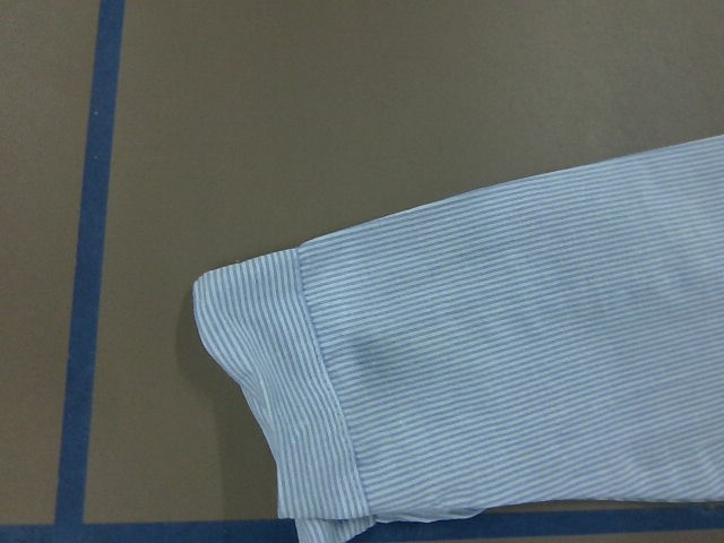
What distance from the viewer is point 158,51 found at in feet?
0.730

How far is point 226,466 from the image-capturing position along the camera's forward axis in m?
0.205

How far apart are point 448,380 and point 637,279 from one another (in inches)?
3.94

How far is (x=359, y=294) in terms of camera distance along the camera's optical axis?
21.8 centimetres

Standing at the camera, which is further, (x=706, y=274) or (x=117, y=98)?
(x=706, y=274)

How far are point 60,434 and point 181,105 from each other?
13.9 cm

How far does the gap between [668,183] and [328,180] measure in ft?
0.526

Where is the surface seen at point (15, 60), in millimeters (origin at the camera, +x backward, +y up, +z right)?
(-214, 88, -142)

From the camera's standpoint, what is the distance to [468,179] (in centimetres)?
23.5

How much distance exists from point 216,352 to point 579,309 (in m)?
0.156

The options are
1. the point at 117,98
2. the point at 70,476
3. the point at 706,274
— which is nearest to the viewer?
the point at 70,476

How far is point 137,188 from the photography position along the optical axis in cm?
21.4

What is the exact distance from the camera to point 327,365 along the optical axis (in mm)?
211

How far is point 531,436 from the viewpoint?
22.1 centimetres

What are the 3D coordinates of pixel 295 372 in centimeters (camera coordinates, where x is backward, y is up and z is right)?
(-20.8, -3.9, -2.6)

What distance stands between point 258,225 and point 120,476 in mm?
111

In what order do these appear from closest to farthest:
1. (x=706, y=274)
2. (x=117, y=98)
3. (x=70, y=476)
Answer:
(x=70, y=476) → (x=117, y=98) → (x=706, y=274)

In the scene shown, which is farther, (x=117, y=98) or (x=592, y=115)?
(x=592, y=115)

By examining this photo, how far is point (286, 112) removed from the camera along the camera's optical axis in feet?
0.745

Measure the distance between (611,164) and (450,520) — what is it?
175 mm

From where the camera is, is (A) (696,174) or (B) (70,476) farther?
(A) (696,174)

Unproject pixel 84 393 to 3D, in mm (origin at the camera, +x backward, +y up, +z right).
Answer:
(-202, -45, -107)

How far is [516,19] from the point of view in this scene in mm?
249
